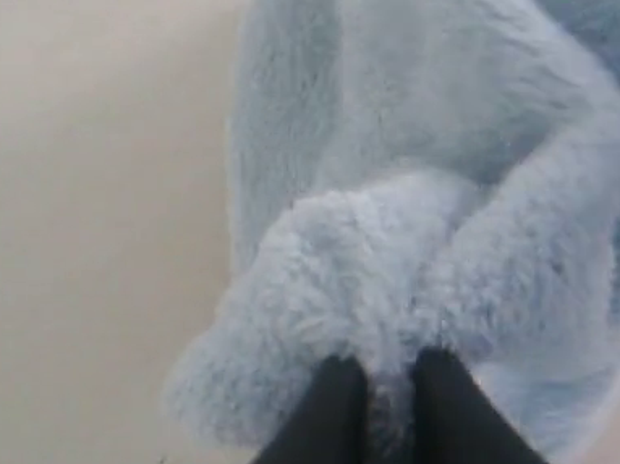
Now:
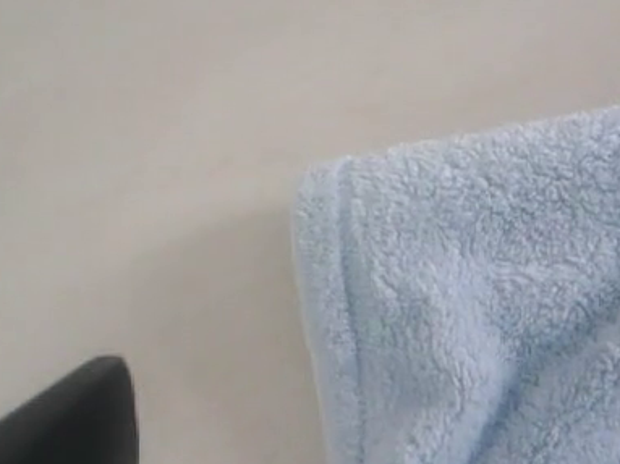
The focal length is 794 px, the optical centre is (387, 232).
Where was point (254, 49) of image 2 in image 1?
out of view
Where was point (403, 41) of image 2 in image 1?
out of view
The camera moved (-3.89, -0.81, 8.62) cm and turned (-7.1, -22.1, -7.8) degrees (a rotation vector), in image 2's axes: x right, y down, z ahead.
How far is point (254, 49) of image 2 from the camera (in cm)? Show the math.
Match in image 1: out of view, so can't triangulate
Depth by eye ≈ 28.5 cm
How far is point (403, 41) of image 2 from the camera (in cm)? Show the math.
Match in image 1: out of view, so can't triangulate
Depth by eye ≈ 26.6 cm
